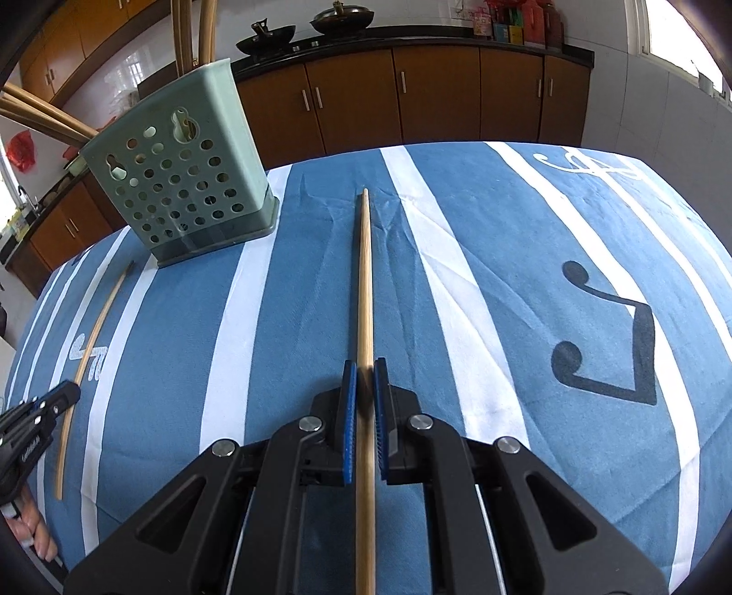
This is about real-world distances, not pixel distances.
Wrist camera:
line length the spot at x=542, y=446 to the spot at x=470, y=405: 0.042 m
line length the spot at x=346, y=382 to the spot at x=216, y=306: 0.126 m
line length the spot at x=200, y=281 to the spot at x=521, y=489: 0.235 m
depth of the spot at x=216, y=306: 0.179 m
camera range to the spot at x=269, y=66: 0.874 m
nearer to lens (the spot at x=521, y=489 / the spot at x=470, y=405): the spot at x=521, y=489
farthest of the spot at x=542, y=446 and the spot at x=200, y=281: the spot at x=200, y=281
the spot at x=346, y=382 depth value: 0.104 m
